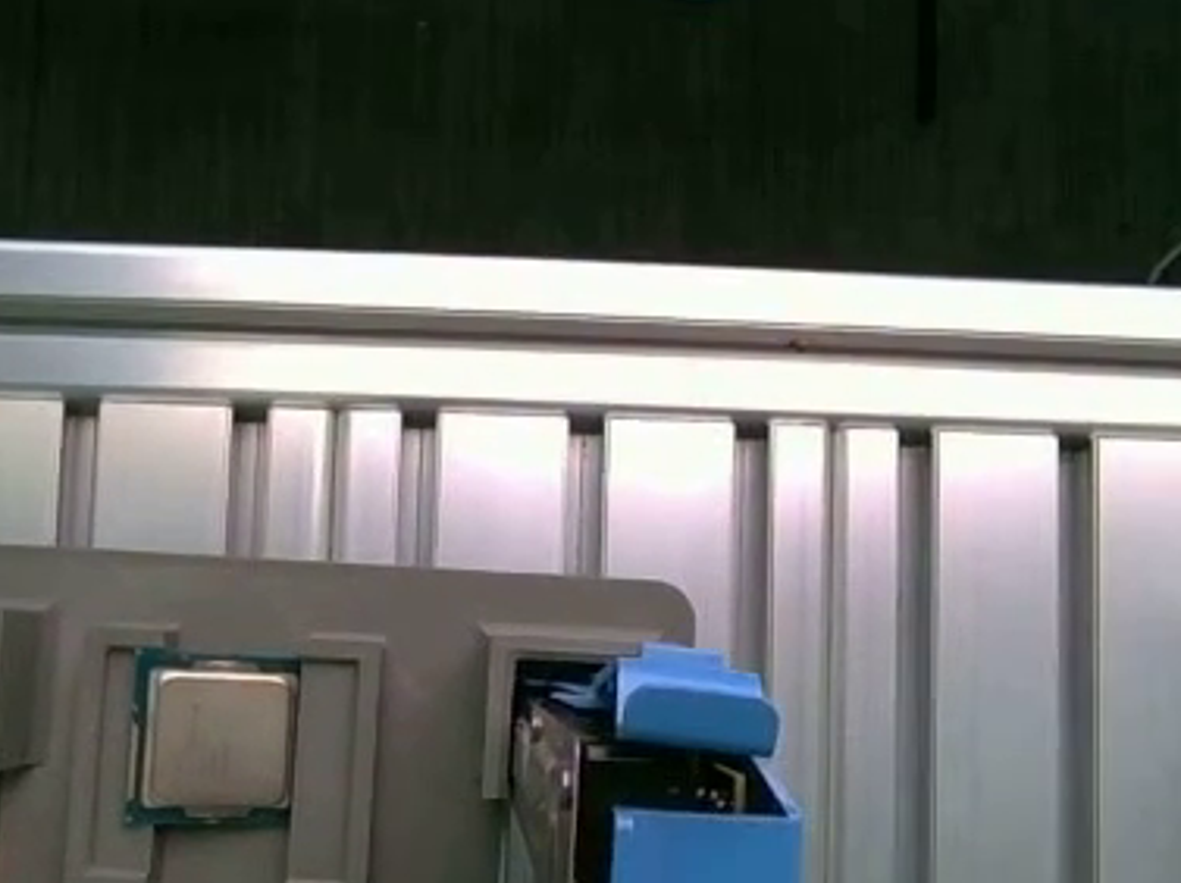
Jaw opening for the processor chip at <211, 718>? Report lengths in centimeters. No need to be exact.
approximately 3 cm
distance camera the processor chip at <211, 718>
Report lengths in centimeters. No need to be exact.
approximately 27 cm
